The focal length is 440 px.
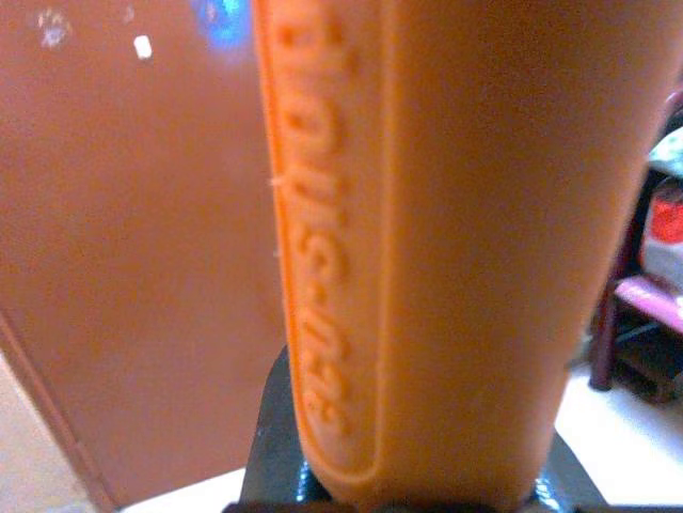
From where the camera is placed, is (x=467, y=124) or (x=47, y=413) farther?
(x=47, y=413)

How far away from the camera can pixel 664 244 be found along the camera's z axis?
2.793ft

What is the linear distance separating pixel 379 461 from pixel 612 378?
1261 millimetres

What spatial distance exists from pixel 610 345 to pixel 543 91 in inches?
47.91

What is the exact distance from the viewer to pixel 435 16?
39mm

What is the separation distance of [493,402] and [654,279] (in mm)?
1032

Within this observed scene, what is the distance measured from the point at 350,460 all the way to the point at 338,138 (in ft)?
0.152

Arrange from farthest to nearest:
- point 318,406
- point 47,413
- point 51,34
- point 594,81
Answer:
point 47,413, point 51,34, point 318,406, point 594,81

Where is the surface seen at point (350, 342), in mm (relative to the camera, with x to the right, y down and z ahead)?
(0, 11, 57)

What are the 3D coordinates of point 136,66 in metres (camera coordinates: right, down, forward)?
(-0.354, -0.319, 0.718)

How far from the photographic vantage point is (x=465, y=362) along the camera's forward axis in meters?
0.054

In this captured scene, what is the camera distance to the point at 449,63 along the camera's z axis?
41 mm

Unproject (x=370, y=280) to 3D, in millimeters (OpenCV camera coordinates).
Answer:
(3, 3, 52)

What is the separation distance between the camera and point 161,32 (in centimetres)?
70.8

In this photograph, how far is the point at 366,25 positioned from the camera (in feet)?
0.135

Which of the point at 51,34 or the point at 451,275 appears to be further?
the point at 51,34

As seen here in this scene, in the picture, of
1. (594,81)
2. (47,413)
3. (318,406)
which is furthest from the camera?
(47,413)

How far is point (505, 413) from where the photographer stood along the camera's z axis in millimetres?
57

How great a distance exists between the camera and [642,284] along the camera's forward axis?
0.888 meters

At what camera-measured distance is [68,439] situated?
0.953 m

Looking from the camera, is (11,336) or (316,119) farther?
(11,336)

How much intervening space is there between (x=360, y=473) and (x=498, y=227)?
0.042 metres

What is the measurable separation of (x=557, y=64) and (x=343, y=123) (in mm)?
22
